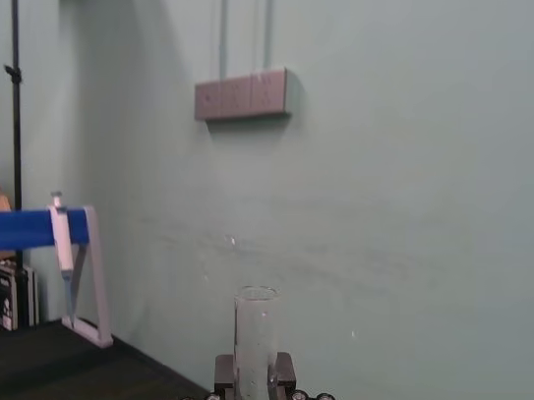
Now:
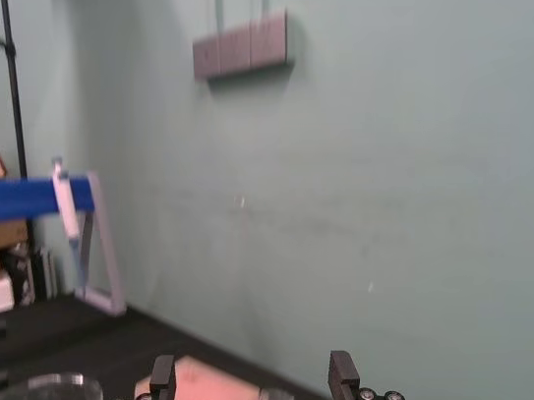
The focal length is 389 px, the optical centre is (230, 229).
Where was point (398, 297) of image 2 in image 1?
[379, 346]
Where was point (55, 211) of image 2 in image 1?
[50, 245]
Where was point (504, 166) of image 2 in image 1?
[481, 232]
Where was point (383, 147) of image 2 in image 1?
[370, 203]
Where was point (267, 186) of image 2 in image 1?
[258, 228]
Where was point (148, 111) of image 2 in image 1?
[147, 144]
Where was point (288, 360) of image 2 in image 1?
hidden
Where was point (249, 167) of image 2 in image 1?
[241, 208]
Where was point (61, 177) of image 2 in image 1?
[59, 211]
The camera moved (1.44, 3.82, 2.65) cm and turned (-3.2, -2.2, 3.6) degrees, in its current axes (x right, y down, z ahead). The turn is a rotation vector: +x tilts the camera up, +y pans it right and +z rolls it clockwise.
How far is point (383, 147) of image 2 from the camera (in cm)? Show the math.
Match in image 1: (370, 203)
Lens distortion: small
With the camera's turn undone = (370, 203) rotated by (3.2, 2.2, -3.6) degrees = (385, 171)
Parallax in y = 171 - 147 = 24 px
Pixels from centre = 171 - 229 = -58 px
Depth = (focal length * move down - pixels from centre * move ahead) / parallax = (389 * 3.82 - (-58) * 2.65) / 24 = (1485.98 - (-153.7)) / 24 = 1639.68 / 24 = 68.3 cm
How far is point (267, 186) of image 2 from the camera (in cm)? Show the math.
Match in image 1: (258, 228)
Lens distortion: small
With the camera's turn undone = (258, 228) rotated by (3.2, 2.2, -3.6) degrees = (272, 204)
Parallax in y = 204 - 186 = 18 px
Pixels from centre = 204 - 229 = -25 px
Depth = (focal length * move down - pixels from centre * move ahead) / parallax = (389 * 3.82 - (-25) * 2.65) / 18 = (1485.98 - (-66.25)) / 18 = 1552.23 / 18 = 86.2 cm
